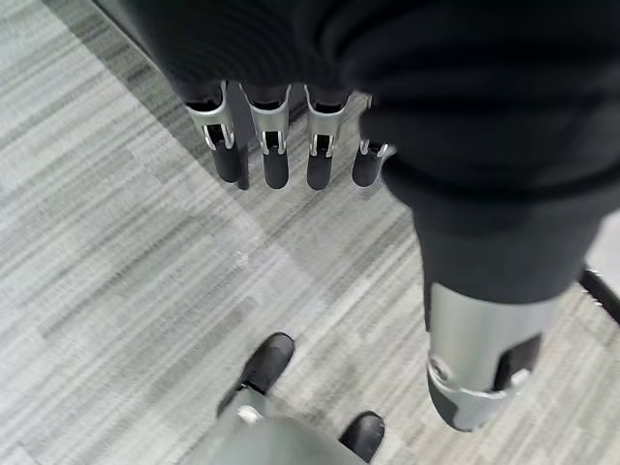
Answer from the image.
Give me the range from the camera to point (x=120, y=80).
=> 0.659 meters.
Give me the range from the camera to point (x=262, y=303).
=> 0.612 meters.
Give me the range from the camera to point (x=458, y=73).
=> 0.043 meters.
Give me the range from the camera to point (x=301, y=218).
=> 0.658 meters.
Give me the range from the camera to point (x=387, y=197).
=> 0.698 meters.
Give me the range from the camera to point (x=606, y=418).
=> 0.665 meters.
